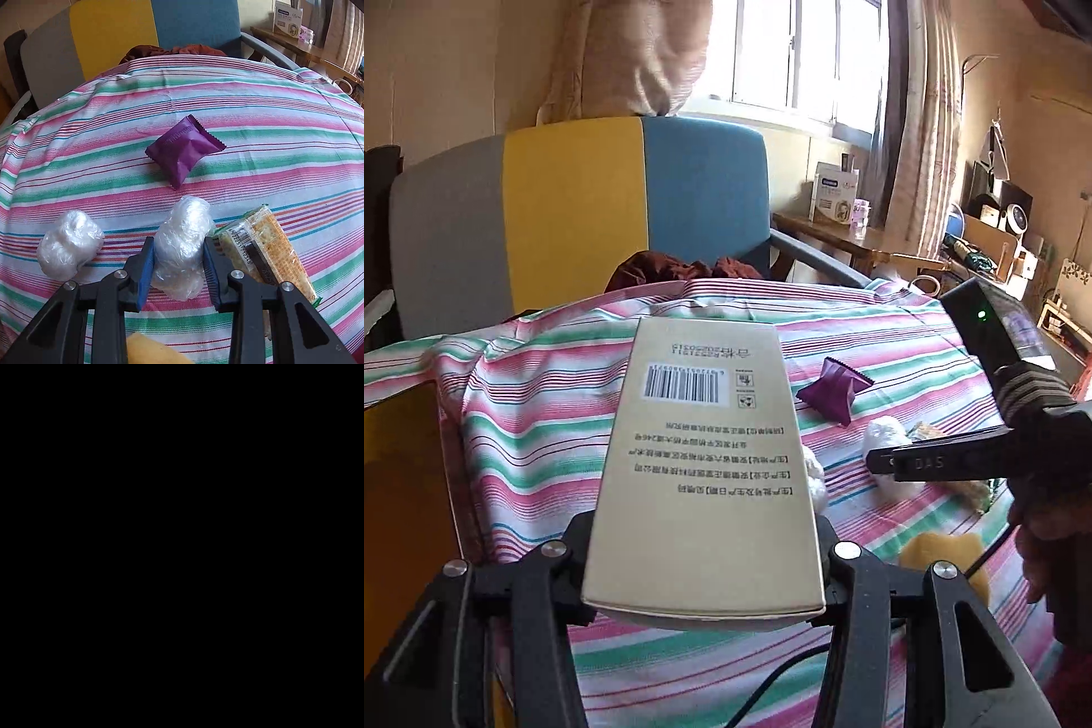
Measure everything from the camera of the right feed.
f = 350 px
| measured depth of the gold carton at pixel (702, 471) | 0.086 m |
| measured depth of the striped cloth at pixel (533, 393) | 0.285 m |
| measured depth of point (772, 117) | 1.133 m |
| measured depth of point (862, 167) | 1.354 m |
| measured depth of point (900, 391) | 0.363 m |
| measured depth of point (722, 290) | 0.469 m |
